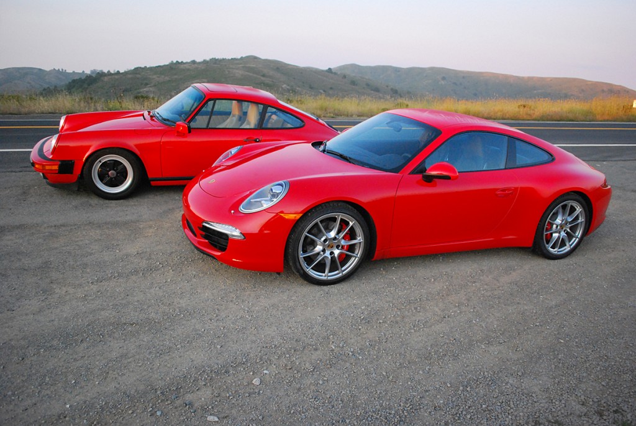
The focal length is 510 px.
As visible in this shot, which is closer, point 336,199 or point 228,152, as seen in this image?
point 336,199

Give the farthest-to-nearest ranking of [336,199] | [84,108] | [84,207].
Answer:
[84,108]
[84,207]
[336,199]

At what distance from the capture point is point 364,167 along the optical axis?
4867 mm

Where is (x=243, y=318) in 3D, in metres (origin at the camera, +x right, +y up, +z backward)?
(-0.58, -0.83, -4.03)

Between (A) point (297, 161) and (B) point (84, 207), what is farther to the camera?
(B) point (84, 207)

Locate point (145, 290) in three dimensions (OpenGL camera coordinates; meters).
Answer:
(-1.46, -0.66, -4.35)

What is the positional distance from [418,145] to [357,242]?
1169 mm

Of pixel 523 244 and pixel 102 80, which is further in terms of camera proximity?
pixel 102 80

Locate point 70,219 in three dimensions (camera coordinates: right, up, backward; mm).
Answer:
(-2837, -78, -5879)

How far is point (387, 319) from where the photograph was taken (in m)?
4.14

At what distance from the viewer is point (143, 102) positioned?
1834 centimetres

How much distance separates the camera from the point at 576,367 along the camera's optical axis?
145 inches

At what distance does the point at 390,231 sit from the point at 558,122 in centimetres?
1750

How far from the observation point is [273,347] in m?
3.68

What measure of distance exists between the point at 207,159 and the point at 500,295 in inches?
160

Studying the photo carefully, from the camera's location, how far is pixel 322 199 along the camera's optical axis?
14.5 feet

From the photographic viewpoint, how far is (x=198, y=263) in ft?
16.1

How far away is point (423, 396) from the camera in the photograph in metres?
3.25

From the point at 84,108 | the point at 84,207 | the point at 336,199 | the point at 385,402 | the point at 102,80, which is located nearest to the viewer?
the point at 385,402

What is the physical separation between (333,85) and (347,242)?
74.3 meters

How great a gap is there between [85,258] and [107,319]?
49.3 inches

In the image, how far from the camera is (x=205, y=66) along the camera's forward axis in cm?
7050

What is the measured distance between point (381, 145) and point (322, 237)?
1.27 metres
